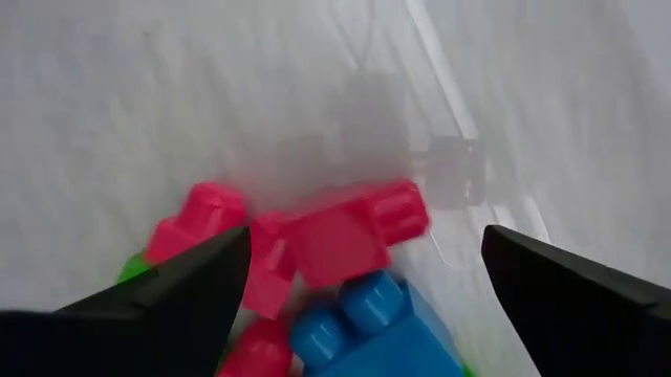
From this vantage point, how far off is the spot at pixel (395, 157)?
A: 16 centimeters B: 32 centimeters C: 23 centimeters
A
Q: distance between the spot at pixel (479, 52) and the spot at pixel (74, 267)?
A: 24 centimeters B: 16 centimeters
A
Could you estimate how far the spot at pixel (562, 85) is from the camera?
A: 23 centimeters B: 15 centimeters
B
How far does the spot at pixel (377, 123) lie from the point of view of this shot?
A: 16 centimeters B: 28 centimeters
A
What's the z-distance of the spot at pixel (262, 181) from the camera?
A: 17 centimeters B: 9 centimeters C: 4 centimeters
A
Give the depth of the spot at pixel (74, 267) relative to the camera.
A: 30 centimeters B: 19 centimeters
B
